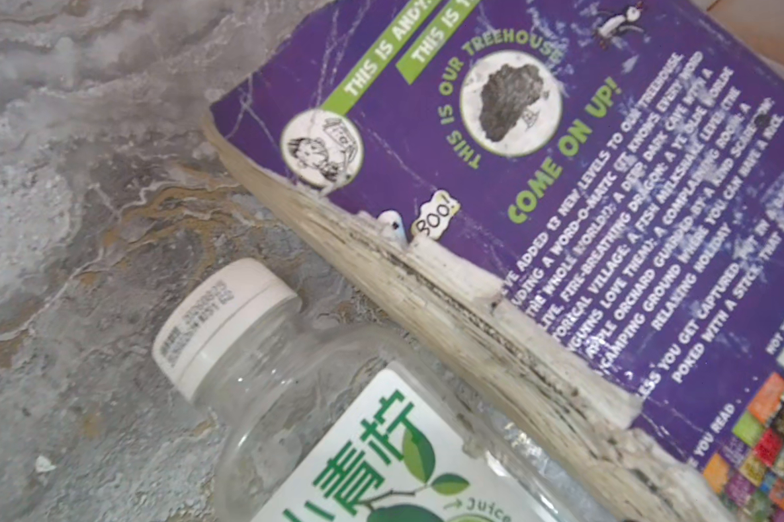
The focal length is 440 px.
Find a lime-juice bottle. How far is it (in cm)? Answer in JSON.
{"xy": [404, 510], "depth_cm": 10.9}
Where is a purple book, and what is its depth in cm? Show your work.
Position in the image: (610, 181)
Edge pixels: (475, 384), (758, 55)
Apparent size = sqrt((758 - 475)**2 + (384 - 55)**2) = 434 px
Physical size ~ 12.9 cm
Distance = focal length * physical size / apparent size = 440 * 12.9 / 434 = 13.1 cm
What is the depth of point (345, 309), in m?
0.155
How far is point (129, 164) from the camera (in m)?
0.158
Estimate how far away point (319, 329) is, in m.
0.155
